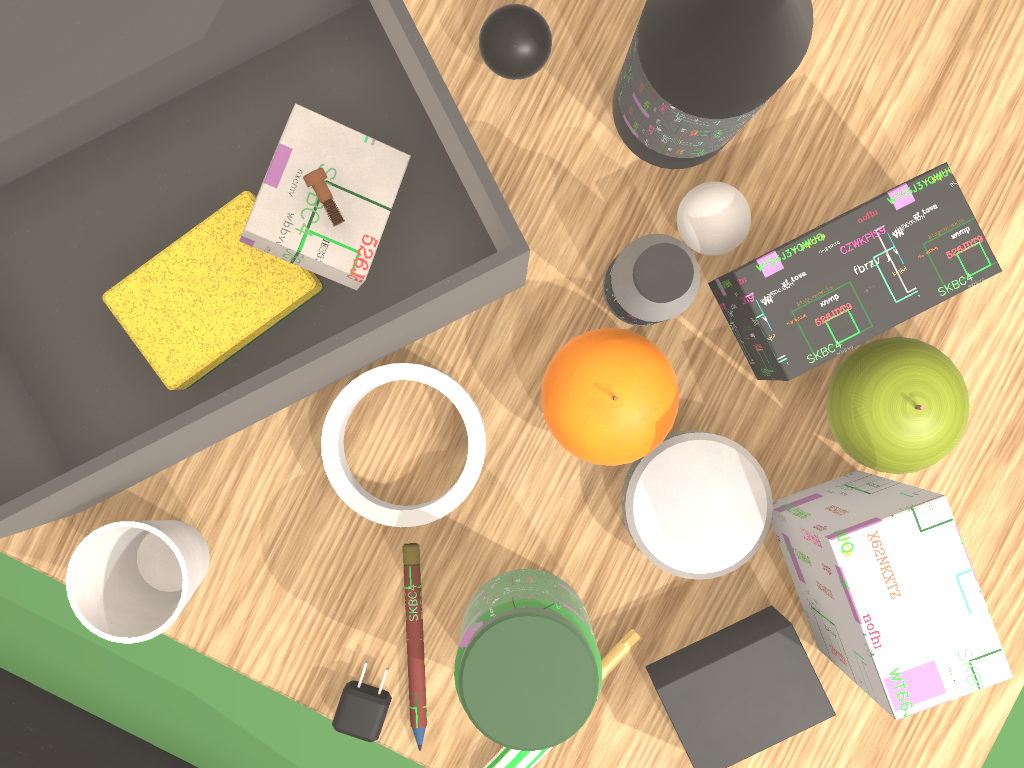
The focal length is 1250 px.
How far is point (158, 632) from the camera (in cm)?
66.7
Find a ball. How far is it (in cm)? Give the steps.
Pixel: (515, 41)
Edges: (479, 42), (551, 42)
Span in the image = 551 − 479 = 72 px
Actual span ≈ 4.1 cm
Depth = focal length × actual span / span in the image = 1250 × 4.1 / 72 = 71.2 cm
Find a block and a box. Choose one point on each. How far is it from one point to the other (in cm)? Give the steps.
Block: at (740, 690), depth ≈ 69.9 cm
Box: at (353, 189), depth ≈ 71.1 cm
Gap across the image ≈ 35.6 cm
Depth gap = 71.1 − 69.9 = 1.2 cm
Straight-line distance = √(gap across the image² + depth gap²) = √(35.6² + 1.2²) = 35.6 cm
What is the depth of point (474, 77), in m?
0.751
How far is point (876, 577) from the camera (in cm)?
60.0
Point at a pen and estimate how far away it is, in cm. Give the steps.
Pixel: (415, 640)
Edges: (410, 543), (420, 750)
Span in the image = √((420 − 410)² + (750 − 543)²) = 207 px
Actual span ≈ 12.4 cm
Depth = focal length × actual span / span in the image = 1250 × 12.4 / 207 = 74.9 cm
